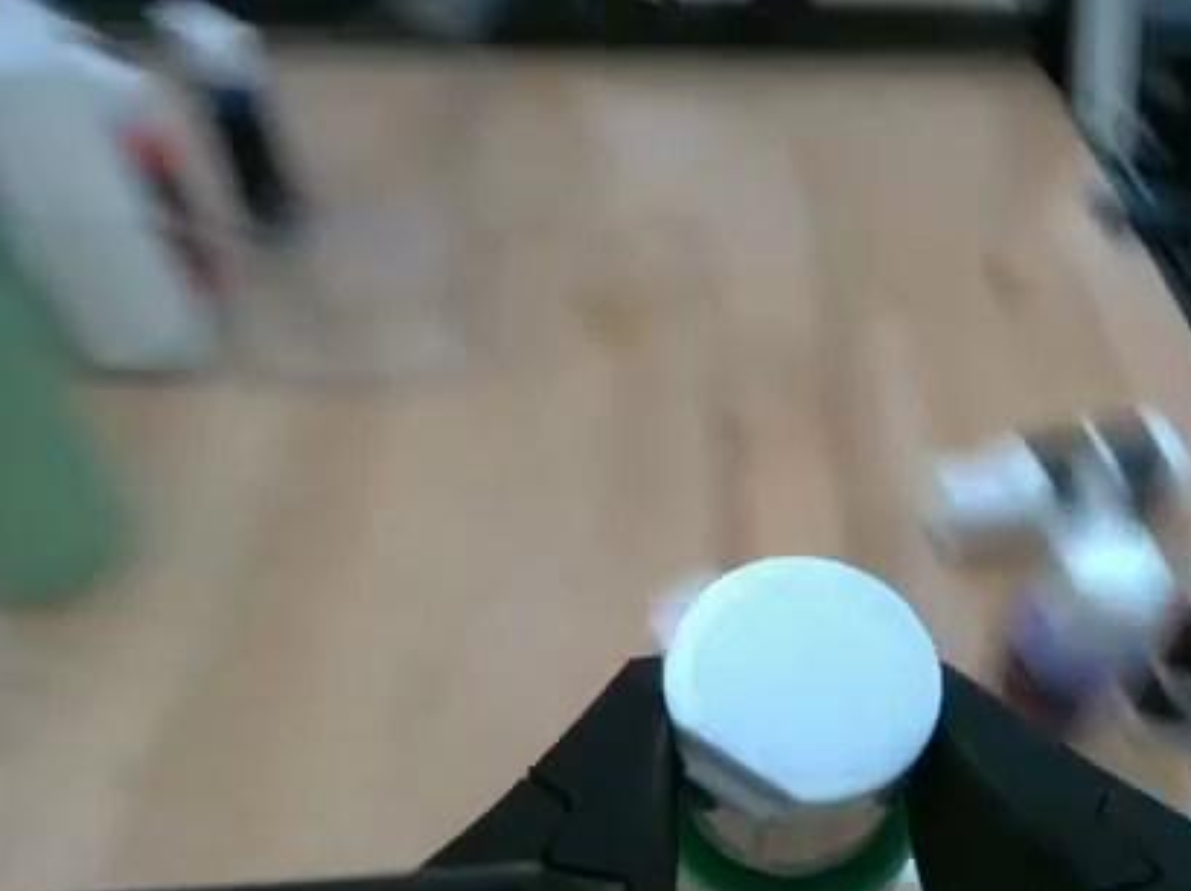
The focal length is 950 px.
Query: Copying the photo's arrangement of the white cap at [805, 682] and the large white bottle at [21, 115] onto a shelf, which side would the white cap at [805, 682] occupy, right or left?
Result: right
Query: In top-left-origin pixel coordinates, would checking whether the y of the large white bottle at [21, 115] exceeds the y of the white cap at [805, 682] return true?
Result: no
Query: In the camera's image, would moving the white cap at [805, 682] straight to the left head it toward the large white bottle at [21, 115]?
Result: yes
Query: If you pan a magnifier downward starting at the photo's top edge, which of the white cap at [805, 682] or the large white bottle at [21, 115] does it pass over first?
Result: the large white bottle
